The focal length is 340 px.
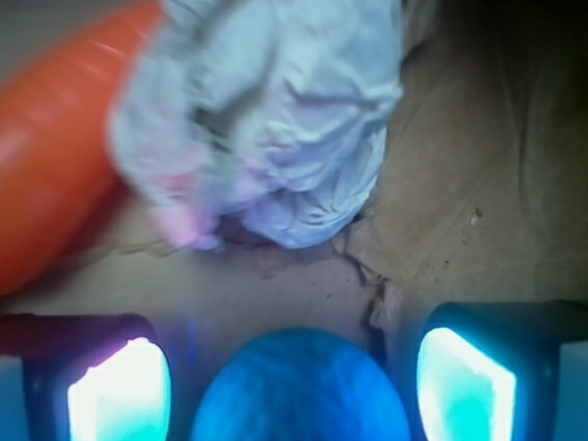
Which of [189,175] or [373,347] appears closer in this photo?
[189,175]

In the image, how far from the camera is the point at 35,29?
71 mm

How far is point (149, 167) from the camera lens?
45mm

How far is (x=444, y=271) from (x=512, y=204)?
27 mm

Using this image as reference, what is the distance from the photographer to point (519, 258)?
94 millimetres

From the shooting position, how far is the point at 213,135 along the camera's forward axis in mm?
43

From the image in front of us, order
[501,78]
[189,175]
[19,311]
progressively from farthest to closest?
[501,78] > [19,311] > [189,175]

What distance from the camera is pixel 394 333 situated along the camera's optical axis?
0.277 ft

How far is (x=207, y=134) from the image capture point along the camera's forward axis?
0.042m

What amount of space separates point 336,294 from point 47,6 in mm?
98

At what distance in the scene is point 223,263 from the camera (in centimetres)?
7.9

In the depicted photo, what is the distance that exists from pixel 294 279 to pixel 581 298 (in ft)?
0.264

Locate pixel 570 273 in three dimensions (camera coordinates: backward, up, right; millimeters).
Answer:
(-92, -15, 76)

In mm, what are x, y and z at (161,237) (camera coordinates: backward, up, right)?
(-76, -4, -30)

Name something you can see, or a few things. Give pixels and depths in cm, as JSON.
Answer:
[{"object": "crumpled white wad", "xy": [281, 109], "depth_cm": 3.9}, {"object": "blue ball", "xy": [301, 405], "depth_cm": 5.6}]

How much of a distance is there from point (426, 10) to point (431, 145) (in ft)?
0.103

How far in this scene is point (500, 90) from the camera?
0.089 m

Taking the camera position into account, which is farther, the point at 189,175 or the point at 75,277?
the point at 75,277
